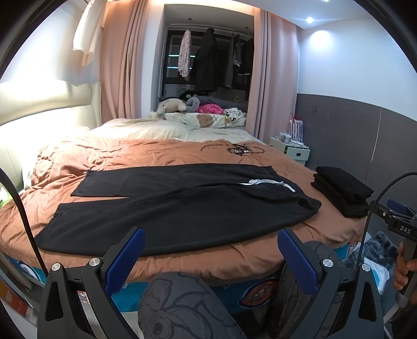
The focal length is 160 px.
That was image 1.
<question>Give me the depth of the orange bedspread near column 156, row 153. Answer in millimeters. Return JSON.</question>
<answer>{"result_mm": 878}</answer>
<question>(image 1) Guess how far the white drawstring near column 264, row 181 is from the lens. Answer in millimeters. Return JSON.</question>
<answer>{"result_mm": 667}</answer>
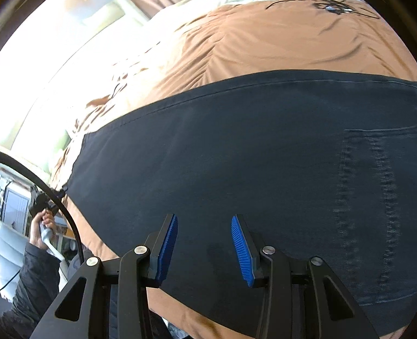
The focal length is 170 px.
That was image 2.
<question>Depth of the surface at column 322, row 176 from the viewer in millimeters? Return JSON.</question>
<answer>{"result_mm": 121}</answer>
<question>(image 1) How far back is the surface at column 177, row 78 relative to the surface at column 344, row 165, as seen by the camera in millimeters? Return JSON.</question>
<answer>{"result_mm": 1000}</answer>
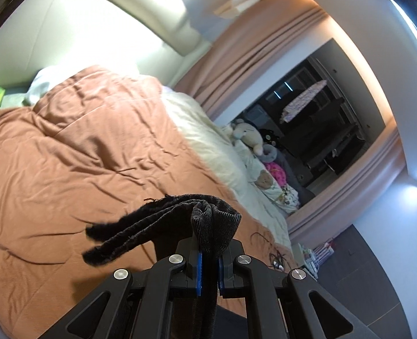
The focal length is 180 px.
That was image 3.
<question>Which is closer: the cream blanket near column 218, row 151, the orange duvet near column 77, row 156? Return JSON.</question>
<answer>{"result": "orange duvet"}</answer>
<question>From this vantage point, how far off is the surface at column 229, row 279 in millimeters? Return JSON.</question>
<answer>{"result_mm": 68}</answer>
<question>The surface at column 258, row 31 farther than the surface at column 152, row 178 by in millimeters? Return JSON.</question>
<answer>{"result_mm": 607}</answer>
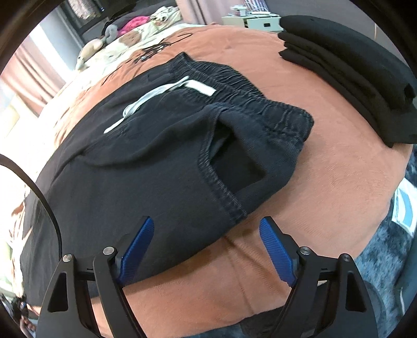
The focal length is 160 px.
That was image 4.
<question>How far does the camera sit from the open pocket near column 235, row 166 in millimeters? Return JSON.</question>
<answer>{"result_mm": 148}</answer>
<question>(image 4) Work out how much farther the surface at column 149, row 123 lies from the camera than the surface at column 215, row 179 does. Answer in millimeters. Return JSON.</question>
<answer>{"result_mm": 71}</answer>
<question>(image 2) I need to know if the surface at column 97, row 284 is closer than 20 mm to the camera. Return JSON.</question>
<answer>{"result": false}</answer>
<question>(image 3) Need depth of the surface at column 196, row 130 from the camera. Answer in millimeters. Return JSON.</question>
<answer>{"result_mm": 1112}</answer>
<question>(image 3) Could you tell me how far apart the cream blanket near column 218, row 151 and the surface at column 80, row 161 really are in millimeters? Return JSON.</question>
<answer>{"result_mm": 846}</answer>
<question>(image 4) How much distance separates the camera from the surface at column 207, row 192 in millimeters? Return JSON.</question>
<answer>{"result_mm": 137}</answer>
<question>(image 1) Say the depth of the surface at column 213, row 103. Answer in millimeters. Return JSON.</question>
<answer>{"result_mm": 1921}</answer>
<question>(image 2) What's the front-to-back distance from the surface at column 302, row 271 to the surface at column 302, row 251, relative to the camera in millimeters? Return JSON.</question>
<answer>{"result_mm": 42}</answer>
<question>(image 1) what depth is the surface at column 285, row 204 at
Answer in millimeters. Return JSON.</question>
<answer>{"result_mm": 519}</answer>
